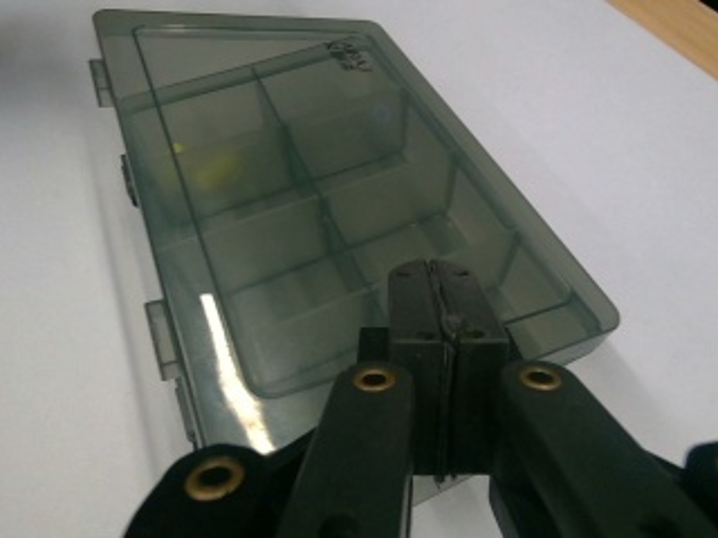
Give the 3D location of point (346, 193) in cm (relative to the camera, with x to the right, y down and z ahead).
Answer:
(-0.5, -3.1, 20.1)

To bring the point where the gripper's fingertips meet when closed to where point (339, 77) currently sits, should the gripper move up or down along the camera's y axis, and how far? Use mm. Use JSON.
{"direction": "up", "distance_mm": 103}

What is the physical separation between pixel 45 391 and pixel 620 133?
1.016 ft

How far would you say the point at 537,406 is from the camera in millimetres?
63

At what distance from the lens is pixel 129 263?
235mm

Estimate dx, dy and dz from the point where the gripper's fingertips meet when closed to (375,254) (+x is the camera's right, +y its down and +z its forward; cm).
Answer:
(-0.7, -1.3, 11.8)

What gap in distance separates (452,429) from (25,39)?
400mm

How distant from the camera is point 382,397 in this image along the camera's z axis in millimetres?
67

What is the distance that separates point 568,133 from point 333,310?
0.188 meters

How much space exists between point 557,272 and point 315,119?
0.130 meters

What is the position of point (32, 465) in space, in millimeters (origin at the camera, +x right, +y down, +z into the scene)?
(-119, 72, 185)

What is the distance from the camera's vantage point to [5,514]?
0.577 ft

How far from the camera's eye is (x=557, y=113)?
0.924ft

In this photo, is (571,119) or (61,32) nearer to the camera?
(571,119)

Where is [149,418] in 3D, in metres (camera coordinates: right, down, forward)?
(-0.081, 0.058, 0.192)

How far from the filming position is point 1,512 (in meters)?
0.177

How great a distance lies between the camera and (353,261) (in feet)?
0.744

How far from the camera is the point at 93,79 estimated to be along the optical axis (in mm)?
311

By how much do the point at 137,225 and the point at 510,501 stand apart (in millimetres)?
228

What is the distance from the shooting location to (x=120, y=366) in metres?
0.205

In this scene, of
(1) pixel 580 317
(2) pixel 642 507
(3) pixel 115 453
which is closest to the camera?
(2) pixel 642 507

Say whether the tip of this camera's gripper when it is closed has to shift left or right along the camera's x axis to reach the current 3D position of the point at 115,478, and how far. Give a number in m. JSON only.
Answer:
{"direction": "left", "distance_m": 0.103}

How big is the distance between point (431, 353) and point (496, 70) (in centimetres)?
28.1

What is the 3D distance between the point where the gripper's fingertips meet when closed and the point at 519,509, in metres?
0.053

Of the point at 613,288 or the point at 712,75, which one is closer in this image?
the point at 613,288

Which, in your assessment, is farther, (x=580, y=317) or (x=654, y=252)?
(x=654, y=252)

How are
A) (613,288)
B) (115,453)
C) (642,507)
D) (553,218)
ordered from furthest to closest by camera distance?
(553,218) → (613,288) → (115,453) → (642,507)
